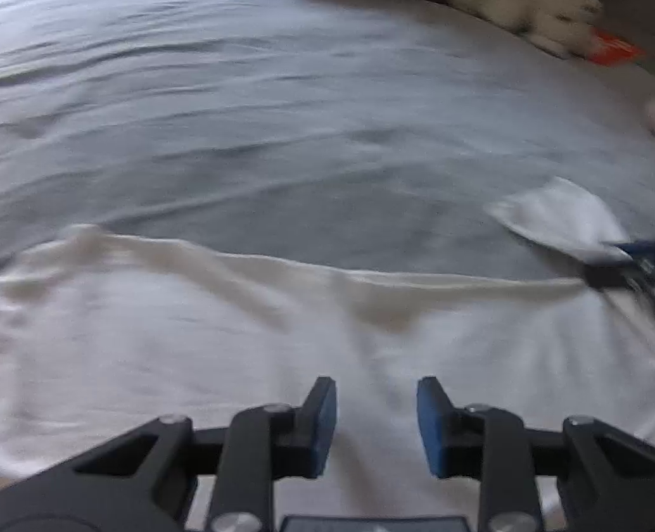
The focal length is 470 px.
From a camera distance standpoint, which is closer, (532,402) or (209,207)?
(532,402)

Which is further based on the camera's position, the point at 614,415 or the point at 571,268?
the point at 571,268

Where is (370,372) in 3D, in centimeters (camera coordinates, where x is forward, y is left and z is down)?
(19.0, -1.7, 4.4)

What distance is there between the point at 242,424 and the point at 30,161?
0.291 metres

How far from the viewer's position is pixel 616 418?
0.588ft

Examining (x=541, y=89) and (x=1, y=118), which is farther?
(x=541, y=89)

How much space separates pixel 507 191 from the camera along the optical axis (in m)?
0.315

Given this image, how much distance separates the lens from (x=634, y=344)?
0.709ft

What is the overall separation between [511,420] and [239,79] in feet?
1.300

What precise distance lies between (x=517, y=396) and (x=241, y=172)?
208 millimetres

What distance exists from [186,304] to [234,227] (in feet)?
0.215

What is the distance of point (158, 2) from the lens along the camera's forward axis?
621 mm

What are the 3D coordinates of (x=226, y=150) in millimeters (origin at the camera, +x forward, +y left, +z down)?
(313, 70, -79)

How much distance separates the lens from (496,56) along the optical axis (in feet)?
1.883

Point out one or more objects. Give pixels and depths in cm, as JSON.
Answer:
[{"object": "white garment", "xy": [191, 337], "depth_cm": 19.2}, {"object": "grey bed sheet", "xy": [191, 83], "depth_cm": 39.3}]

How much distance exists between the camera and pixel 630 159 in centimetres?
41.3

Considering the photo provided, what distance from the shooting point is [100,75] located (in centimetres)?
39.7

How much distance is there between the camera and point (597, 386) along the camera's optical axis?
194 millimetres
